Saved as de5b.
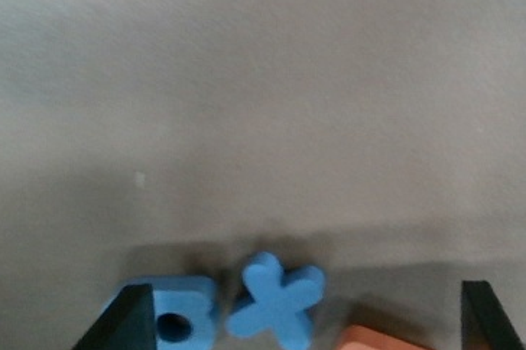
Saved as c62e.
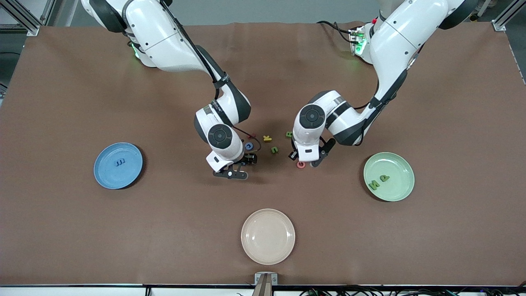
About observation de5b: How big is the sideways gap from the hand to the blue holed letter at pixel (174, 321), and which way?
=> left 0.039 m
